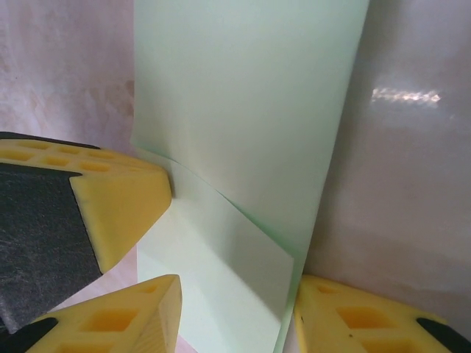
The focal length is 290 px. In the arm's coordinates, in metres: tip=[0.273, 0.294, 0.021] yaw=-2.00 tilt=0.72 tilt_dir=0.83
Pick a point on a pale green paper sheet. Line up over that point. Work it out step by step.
Pale green paper sheet: pixel (243, 80)
Where the gripper would land: (256, 275)
Offset right in the picture ~ -0.003 m
Offset up in the picture ~ 0.065 m
Picture right, in the arm's axes = (cos(yaw), sin(yaw)) = (cos(-2.00), sin(-2.00)) = (-0.416, -0.909)
Picture up, in the arm's axes = (-sin(yaw), cos(yaw)) = (0.909, -0.416)
Move = offset right * picture right + offset up * picture up = -0.003 * (-0.416, -0.909) + 0.065 * (0.909, -0.416) = (0.060, -0.024) m
Goal = tip + move = (0.273, 0.294) + (0.060, -0.024) = (0.333, 0.270) m
Length of the move = sqrt(0.060**2 + (-0.024)**2) = 0.065 m
Lined up to begin with (within 0.02 m)? 0.065 >= 0.02, so no
